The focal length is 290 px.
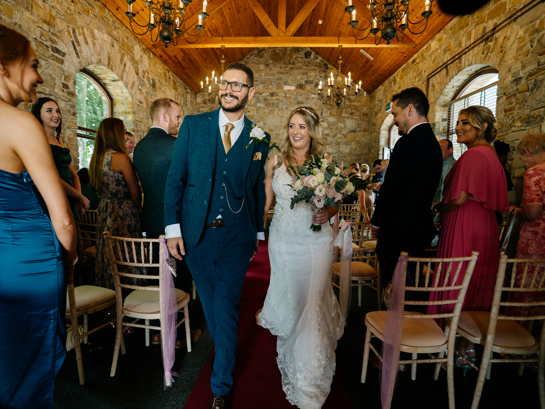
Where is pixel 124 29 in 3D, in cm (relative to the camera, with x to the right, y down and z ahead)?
(-305, -361, 592)

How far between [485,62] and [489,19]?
610 mm

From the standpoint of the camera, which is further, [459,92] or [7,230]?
[459,92]

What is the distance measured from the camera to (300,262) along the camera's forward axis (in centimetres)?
235

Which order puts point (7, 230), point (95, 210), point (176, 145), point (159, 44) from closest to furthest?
1. point (7, 230)
2. point (176, 145)
3. point (95, 210)
4. point (159, 44)

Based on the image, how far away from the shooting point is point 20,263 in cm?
116

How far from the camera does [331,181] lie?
6.96 ft

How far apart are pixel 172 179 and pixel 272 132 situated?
9.53m

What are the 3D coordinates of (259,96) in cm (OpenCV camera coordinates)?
(-51, -395, 1078)

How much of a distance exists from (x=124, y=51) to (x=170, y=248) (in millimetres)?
5935

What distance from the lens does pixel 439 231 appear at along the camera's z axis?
2.86 m

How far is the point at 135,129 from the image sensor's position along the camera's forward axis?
640 cm

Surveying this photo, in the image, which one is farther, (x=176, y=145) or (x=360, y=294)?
(x=360, y=294)

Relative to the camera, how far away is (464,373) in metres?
2.38

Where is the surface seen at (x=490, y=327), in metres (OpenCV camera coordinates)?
(1.38, 0.78, 1.93)

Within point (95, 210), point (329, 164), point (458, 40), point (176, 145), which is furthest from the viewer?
point (458, 40)

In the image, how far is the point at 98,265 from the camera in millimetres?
2795

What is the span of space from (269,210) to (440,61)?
466 cm

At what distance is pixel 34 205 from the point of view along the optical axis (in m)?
1.18

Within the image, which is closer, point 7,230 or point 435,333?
point 7,230

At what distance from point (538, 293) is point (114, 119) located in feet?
13.5

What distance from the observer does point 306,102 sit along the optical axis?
35.8 feet

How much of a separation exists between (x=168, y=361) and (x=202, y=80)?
10142 mm
